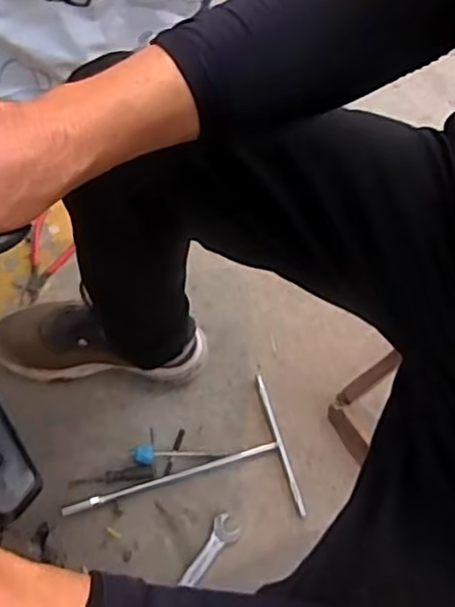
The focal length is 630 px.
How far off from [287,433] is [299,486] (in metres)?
0.068

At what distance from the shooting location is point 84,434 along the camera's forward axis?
840mm

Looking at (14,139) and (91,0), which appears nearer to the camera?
(14,139)

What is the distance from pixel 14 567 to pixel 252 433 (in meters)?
0.609

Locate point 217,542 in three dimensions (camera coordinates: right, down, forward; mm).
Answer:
(-12, 294, 799)

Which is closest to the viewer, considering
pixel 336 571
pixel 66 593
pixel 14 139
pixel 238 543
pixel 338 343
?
pixel 66 593

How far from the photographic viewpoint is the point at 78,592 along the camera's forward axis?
270 millimetres

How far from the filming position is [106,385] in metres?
0.875

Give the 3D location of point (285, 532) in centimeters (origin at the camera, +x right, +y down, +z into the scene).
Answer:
(7.3, 28.6, 80.9)

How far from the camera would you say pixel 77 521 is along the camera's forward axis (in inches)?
31.65

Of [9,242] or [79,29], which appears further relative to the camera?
[79,29]

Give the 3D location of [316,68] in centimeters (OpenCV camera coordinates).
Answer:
(5.1, -13.4, 35.6)

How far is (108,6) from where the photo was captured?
0.669 metres

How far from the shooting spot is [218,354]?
0.908 m

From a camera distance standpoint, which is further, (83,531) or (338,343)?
(338,343)

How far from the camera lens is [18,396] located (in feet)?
2.847

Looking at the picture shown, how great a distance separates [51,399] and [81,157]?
0.609 meters

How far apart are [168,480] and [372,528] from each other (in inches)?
17.36

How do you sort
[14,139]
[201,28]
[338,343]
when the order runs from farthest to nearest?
[338,343] → [201,28] → [14,139]

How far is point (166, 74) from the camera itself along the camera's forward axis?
0.326 m

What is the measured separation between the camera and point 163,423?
2.814 ft

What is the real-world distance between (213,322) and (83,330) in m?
0.202

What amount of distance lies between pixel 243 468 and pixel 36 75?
1.802ft
